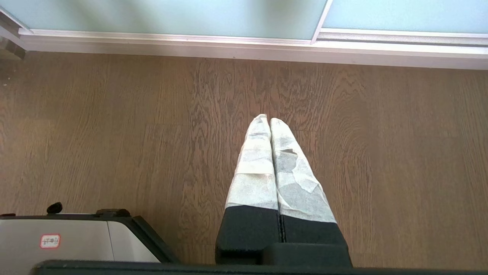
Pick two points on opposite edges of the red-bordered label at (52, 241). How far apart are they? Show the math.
Real size ≈ 3.4 cm
Edge pixels: (40, 241), (60, 241)
Size in the image = 60 - 40 = 20 px
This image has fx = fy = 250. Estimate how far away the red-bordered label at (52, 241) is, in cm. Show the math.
Depth = focal length × real size / size in the image = 250 × 3.4 / 20 = 42.5 cm
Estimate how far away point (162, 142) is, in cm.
71.3
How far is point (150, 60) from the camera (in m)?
0.769
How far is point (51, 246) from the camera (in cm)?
40.9
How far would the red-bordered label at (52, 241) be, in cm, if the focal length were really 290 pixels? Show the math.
Depth = focal length × real size / size in the image = 290 × 3.4 / 20 = 49.3 cm
